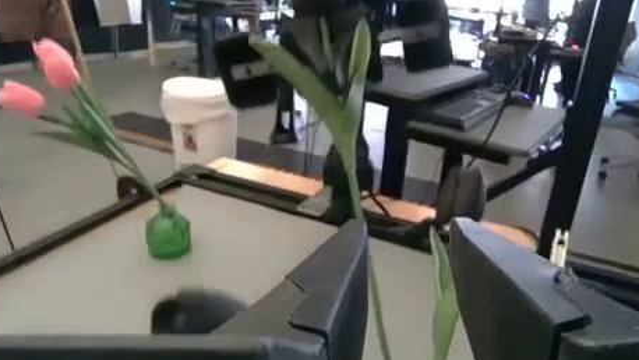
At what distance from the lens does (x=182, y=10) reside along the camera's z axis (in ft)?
14.89

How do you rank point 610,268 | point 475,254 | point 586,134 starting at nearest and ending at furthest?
point 475,254 → point 586,134 → point 610,268

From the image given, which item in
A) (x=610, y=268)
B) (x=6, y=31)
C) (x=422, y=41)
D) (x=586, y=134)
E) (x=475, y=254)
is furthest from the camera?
(x=6, y=31)

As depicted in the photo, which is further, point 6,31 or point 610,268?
point 6,31

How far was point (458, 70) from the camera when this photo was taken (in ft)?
5.39

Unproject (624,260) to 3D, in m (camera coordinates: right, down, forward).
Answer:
(1.674, 0.443, 2.332)

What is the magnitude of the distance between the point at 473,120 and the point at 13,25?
17.363 feet

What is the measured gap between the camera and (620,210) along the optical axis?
2.92m

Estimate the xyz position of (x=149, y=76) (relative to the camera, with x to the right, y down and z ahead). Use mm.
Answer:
(-1930, -1198, 5347)

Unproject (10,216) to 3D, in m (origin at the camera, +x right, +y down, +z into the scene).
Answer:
(-1.606, 0.190, 2.518)

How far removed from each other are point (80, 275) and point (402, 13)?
0.60 metres

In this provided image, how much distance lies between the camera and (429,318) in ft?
2.12

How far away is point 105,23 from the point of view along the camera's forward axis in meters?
5.62

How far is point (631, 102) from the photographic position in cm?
334.5

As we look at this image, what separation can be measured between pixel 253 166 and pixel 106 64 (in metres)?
5.40

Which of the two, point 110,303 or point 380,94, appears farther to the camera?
point 380,94

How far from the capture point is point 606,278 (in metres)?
0.70

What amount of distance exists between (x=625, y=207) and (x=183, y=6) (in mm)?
4224

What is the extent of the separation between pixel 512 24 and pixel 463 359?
3309 mm

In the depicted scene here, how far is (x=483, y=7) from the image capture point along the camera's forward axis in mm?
3512

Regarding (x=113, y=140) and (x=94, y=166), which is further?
(x=94, y=166)

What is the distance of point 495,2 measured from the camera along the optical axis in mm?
3451

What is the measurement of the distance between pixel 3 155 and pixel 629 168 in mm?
4829
